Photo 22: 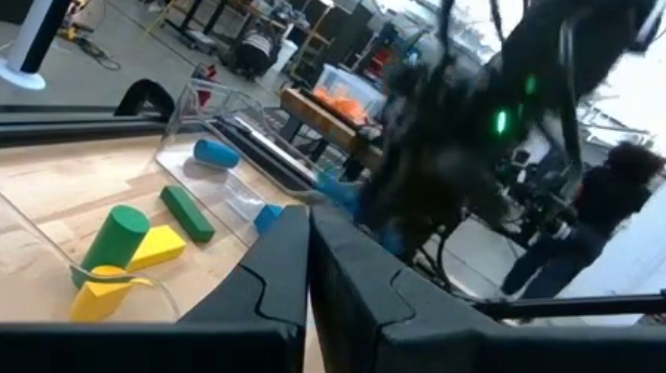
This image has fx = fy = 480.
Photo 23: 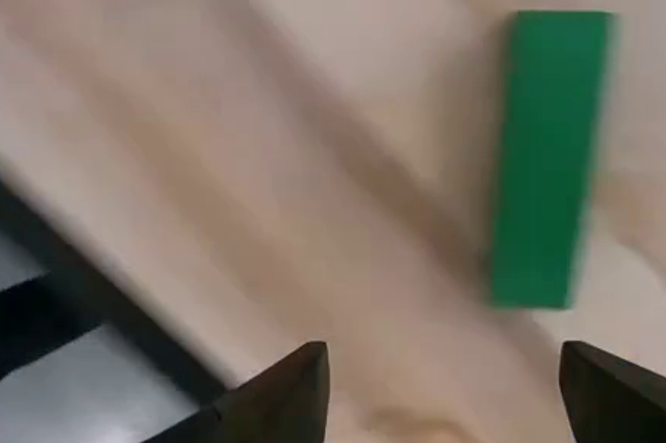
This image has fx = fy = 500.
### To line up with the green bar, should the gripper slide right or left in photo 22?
Left

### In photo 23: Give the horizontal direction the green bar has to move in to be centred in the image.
Left

